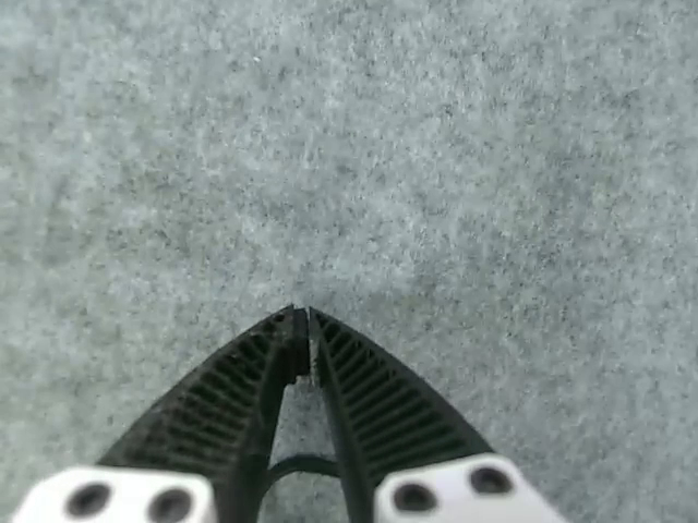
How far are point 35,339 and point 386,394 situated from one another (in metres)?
0.097

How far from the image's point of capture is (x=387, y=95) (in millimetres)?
144

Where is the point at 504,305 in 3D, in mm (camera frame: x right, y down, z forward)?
(47, 15, 145)

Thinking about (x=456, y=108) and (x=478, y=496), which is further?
(x=456, y=108)

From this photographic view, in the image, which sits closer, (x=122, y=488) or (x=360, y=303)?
(x=122, y=488)

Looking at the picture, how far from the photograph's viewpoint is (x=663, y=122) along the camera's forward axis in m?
0.152

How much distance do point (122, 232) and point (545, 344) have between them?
4.91 inches

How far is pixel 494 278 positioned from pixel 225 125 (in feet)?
0.292

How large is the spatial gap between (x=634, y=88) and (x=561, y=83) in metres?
0.023

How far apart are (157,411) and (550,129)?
13.0 cm

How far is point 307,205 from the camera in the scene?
0.141m

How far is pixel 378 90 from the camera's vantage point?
0.472ft

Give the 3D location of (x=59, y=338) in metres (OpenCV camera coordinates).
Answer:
(-0.076, 0.022, 0.134)

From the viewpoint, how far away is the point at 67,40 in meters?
0.136

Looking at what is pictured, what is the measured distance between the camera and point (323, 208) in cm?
14.1

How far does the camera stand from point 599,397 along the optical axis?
147 mm

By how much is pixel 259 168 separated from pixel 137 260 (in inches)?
1.65

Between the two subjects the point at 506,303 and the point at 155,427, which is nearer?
the point at 155,427

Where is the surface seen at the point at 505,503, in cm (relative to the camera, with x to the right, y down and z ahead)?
(2.4, 3.6, 7.2)

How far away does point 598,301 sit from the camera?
0.148 metres

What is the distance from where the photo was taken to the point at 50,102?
13.5 centimetres
